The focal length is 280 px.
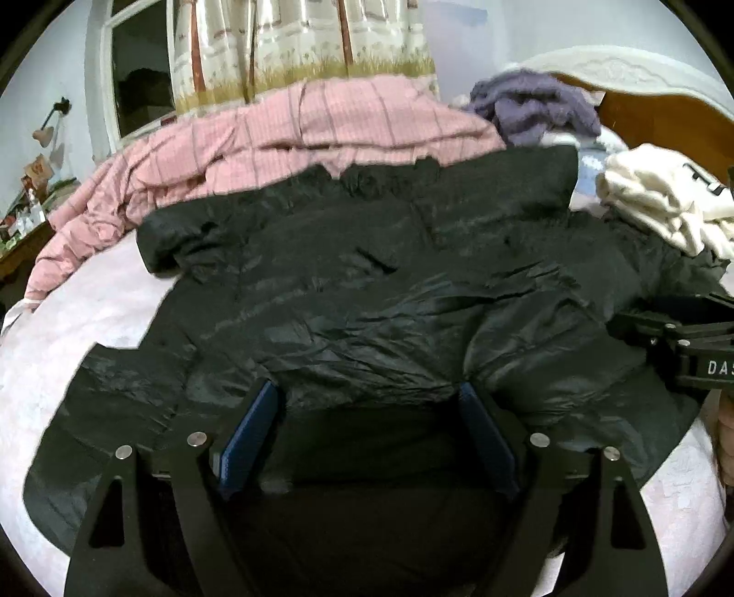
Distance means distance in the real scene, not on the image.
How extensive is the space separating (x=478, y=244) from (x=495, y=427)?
0.200 meters

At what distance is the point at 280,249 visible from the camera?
271 mm

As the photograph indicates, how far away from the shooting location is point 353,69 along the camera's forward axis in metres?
0.896

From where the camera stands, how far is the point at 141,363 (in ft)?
0.535

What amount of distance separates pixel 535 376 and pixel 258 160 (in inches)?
24.64

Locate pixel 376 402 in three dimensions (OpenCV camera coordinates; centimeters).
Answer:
(0.5, 4.3, 12.3)

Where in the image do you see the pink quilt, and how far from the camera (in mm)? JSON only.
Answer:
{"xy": [283, 137], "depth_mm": 504}

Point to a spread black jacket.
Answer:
(367, 284)

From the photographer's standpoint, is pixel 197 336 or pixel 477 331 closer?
pixel 477 331

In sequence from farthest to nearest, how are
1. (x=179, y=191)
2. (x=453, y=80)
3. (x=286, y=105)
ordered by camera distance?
(x=453, y=80)
(x=179, y=191)
(x=286, y=105)

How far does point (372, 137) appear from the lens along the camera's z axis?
1.645 feet

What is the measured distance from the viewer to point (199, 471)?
56 millimetres

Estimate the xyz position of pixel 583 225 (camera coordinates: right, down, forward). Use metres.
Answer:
(0.276, -0.103, 0.267)

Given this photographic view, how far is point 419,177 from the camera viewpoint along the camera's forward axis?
0.361m

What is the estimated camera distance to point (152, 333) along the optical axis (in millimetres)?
194

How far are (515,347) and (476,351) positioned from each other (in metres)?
0.020

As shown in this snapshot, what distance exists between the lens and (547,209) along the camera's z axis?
0.900 ft

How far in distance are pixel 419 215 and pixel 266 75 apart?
1.128 metres

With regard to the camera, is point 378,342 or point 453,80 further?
point 453,80
